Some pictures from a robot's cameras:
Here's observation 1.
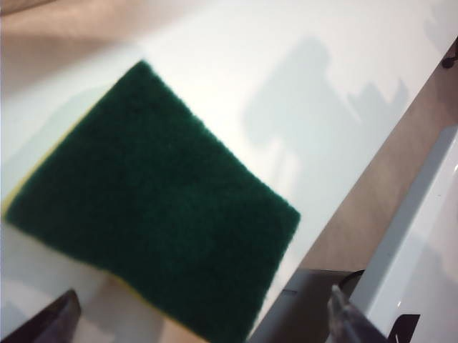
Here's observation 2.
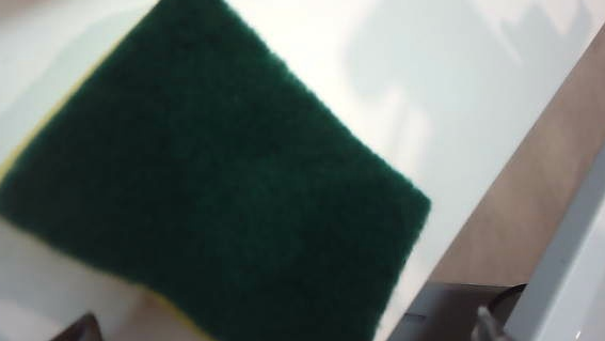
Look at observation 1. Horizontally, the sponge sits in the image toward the left.
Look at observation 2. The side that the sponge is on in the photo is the left.
